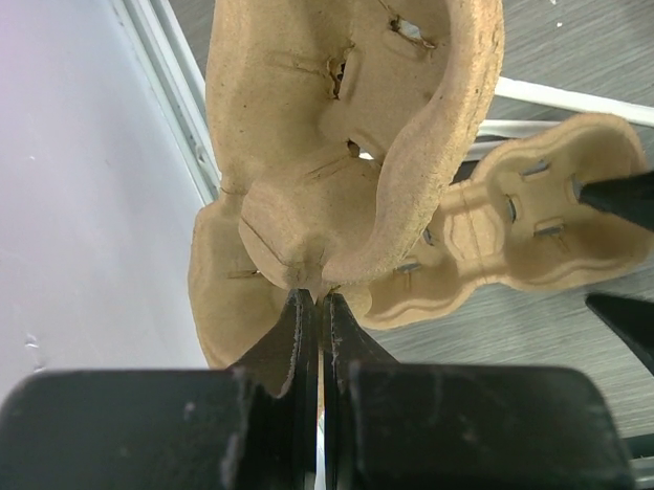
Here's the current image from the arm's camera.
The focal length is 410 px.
Q: Which of the lifted tray seen at column 348, row 153 or the spot at column 528, row 217 is the shorter distance from the camera? Use a full sentence.
A: Of the lifted tray seen at column 348, row 153 and the spot at column 528, row 217, the lower depth value goes to the lifted tray seen at column 348, row 153.
Q: I want to know how far the lifted tray seen at column 348, row 153 is from the spot at column 350, row 121. Use a full sentence.
A: The distance of the lifted tray seen at column 348, row 153 from the spot at column 350, row 121 is about 1.1 centimeters.
Q: What's the camera depth reading for the spot at column 168, row 326? Use a full sentence.
A: From the lens, the spot at column 168, row 326 is about 29.9 centimeters away.
